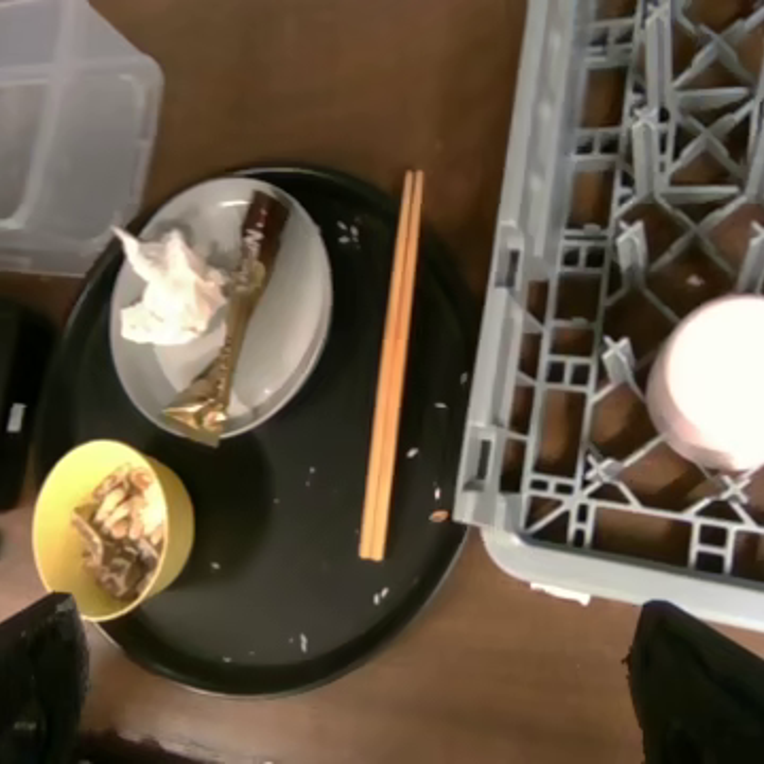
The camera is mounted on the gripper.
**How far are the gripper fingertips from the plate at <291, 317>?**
0.395 m

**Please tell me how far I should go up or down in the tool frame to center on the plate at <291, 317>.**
down 0.088 m

